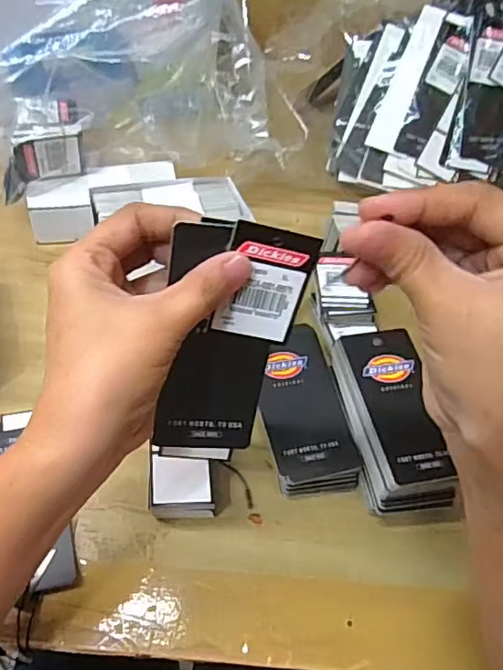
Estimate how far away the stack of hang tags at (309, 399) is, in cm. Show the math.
Edge pixels: (294, 325), (341, 491)
Physical size ≈ 11.9 cm
Apparent size = √((341 − 294)² + (491 − 325)²) = 173 px
Focal length ≈ 550 px
Distance = focal length × physical size / apparent size = 550 × 11.9 / 173 = 37.8 cm
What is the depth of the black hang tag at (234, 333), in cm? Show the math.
Edge pixels: (249, 221), (218, 450)
Physical size ≈ 10.4 cm
Apparent size = √((249 − 218)² + (450 − 221)²) = 231 px
Distance = focal length × physical size / apparent size = 550 × 10.4 / 231 = 24.8 cm
